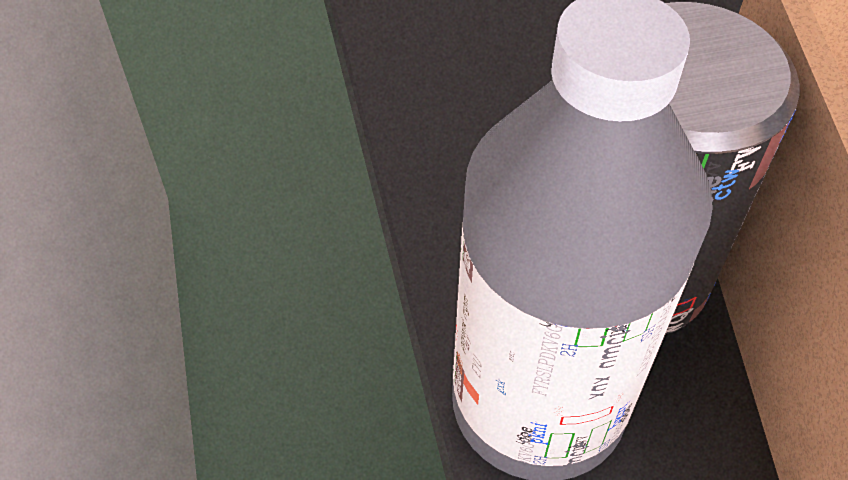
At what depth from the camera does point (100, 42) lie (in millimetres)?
908

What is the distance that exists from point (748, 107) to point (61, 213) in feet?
1.52

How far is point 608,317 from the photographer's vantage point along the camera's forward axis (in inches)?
10.24

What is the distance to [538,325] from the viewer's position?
0.881 ft

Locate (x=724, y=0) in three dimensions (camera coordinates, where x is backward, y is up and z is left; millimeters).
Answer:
(-506, 125, -156)

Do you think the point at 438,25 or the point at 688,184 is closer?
the point at 688,184

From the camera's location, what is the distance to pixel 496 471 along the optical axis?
358 millimetres

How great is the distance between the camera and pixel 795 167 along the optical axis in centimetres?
32.6

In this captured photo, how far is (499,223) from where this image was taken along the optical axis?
25.4 centimetres

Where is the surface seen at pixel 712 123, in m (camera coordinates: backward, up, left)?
(-0.294, 0.035, -0.087)

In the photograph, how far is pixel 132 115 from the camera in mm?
1031

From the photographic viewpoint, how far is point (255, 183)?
1.22 meters

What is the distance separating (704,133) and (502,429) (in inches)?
4.68

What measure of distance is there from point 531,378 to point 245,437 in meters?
0.78

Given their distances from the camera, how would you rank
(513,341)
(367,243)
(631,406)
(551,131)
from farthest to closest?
(367,243)
(631,406)
(513,341)
(551,131)

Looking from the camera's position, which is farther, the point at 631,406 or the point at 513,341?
the point at 631,406

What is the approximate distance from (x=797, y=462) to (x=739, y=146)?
12.1 cm
